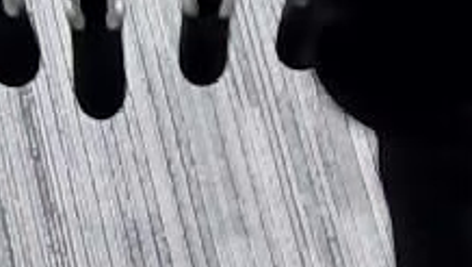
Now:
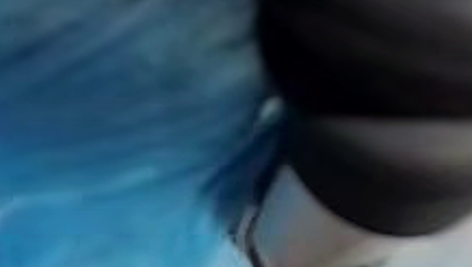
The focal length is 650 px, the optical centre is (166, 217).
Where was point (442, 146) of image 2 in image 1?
moved
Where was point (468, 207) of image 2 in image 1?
on the gripper
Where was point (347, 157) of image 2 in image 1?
on the gripper
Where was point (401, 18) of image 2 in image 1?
on the gripper
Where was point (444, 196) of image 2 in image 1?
on the gripper
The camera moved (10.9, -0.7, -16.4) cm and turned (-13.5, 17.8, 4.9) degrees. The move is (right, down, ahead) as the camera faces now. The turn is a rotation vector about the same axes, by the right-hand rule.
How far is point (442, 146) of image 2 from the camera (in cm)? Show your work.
In image 1: it moved, so can't triangulate
Depth ≈ 6.4 cm
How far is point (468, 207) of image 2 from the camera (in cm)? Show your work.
In image 1: it moves with the camera, so can't triangulate
Depth ≈ 7.2 cm
